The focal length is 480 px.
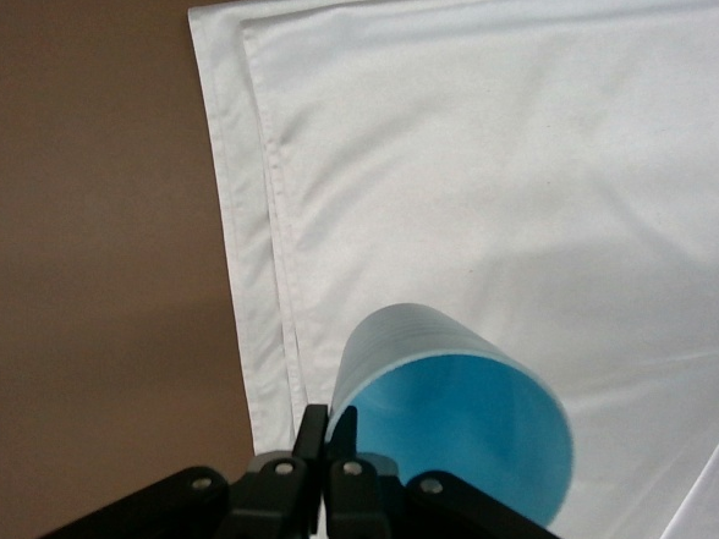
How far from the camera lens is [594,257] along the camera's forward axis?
1.388 ft

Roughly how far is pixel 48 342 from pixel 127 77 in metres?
0.24

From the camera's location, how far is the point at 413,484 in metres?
0.11

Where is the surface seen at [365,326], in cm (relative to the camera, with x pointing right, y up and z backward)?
(0.2, -2.5, -20.6)

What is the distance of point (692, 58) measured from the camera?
1.310 feet

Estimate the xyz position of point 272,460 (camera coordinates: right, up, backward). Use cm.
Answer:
(-2.3, -4.9, -12.2)

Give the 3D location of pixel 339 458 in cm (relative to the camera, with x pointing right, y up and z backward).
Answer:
(-0.5, -5.0, -12.5)

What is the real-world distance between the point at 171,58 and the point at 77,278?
207 mm

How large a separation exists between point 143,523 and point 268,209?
333mm

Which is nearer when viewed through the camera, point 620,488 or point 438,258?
point 438,258

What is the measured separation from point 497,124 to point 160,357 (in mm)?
362

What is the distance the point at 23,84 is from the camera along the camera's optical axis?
1.281ft

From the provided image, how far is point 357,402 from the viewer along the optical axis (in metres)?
0.22

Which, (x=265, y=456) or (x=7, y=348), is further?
(x=7, y=348)

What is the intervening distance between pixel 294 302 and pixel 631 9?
379 millimetres

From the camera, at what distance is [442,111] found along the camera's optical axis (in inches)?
15.75

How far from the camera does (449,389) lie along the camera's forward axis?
222mm

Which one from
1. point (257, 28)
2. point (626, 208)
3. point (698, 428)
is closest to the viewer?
point (257, 28)

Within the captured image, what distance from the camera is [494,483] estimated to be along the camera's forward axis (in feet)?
0.56

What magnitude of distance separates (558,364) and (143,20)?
1.537 ft

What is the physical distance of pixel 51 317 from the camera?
1.378 ft

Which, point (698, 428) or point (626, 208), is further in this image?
point (698, 428)

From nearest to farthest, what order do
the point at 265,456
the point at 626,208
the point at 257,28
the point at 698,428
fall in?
the point at 265,456 < the point at 257,28 < the point at 626,208 < the point at 698,428
